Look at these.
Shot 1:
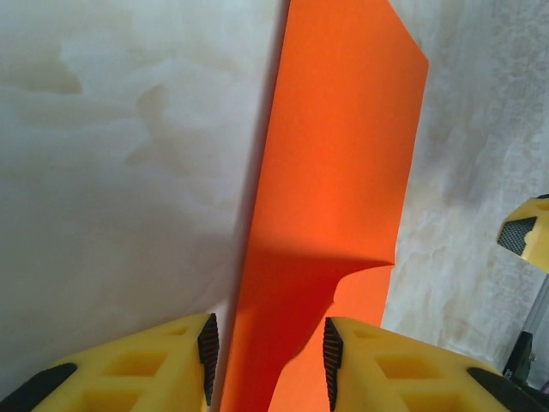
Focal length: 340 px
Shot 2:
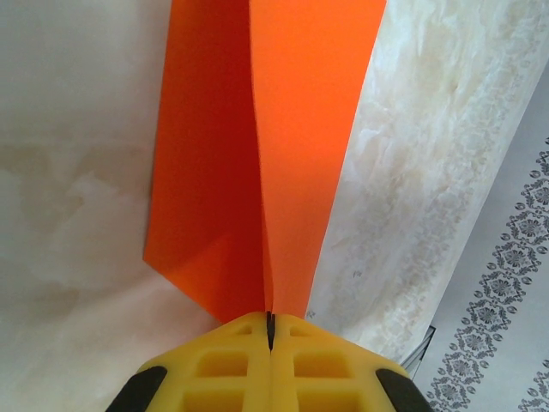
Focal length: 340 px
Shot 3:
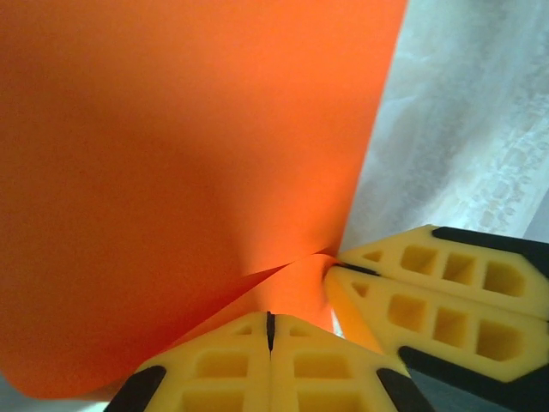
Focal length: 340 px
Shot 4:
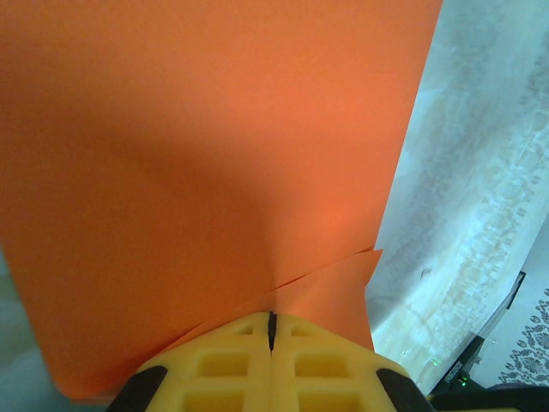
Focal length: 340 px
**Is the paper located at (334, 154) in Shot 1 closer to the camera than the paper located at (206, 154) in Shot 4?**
no

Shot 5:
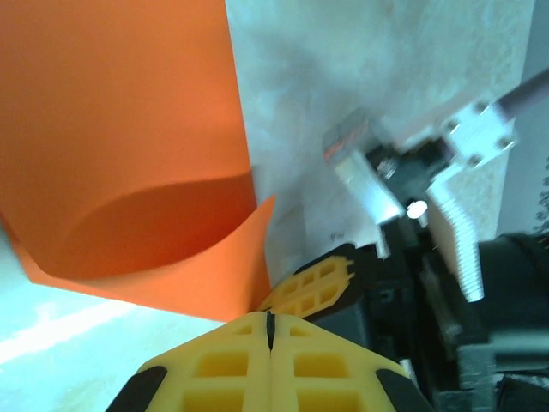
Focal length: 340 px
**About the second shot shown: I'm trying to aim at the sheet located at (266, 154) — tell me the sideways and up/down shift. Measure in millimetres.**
left by 2 mm, up by 40 mm

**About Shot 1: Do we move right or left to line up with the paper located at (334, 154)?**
right

